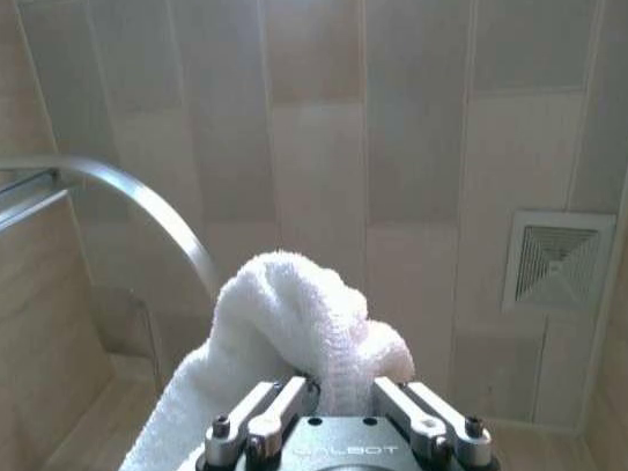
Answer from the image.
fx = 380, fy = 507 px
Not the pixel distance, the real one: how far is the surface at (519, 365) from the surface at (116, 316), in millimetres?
1395
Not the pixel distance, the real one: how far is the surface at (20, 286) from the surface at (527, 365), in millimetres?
1802
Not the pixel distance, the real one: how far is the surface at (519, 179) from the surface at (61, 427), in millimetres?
1811
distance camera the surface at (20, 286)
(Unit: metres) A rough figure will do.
1.35
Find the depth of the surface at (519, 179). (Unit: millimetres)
1084
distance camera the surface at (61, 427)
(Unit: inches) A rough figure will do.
59
